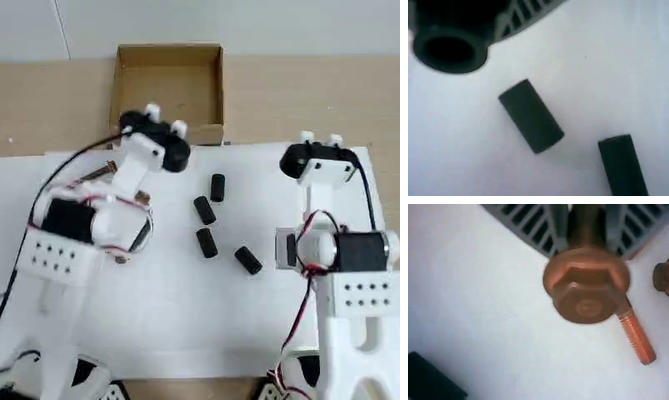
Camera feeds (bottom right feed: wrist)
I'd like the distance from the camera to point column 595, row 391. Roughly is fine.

Approx. 22 cm

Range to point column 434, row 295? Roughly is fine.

Approx. 22 cm

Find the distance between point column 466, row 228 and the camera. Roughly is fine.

Approx. 21 cm

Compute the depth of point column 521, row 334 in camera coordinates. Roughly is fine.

Approx. 22 cm

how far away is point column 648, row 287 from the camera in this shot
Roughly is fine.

Approx. 21 cm

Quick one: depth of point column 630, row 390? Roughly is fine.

Approx. 22 cm

